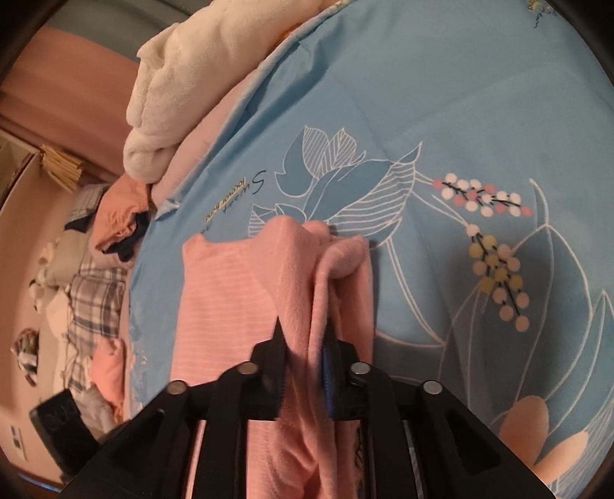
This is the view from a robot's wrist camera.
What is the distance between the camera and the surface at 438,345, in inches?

3.9 inches.

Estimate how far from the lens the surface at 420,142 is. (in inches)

5.5 inches.

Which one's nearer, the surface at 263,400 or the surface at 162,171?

The surface at 263,400.

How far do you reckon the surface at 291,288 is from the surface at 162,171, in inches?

22.2 inches.

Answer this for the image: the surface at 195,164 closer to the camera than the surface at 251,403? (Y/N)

N.

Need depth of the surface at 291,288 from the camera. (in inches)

3.9 inches.

